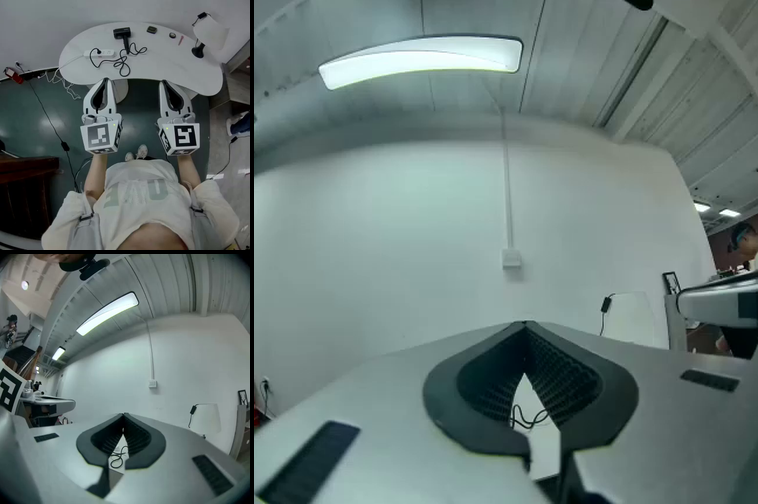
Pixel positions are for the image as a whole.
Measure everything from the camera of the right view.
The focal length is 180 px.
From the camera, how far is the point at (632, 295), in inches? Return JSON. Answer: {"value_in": 22.2}
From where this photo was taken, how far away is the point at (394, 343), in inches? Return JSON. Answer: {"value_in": 29.5}
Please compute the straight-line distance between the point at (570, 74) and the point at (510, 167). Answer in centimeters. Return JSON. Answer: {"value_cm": 86.4}
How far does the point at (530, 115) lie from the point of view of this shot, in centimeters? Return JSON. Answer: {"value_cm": 120.8}
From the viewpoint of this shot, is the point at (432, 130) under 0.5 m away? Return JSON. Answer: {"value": false}
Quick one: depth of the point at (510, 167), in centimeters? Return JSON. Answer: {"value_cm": 104.0}
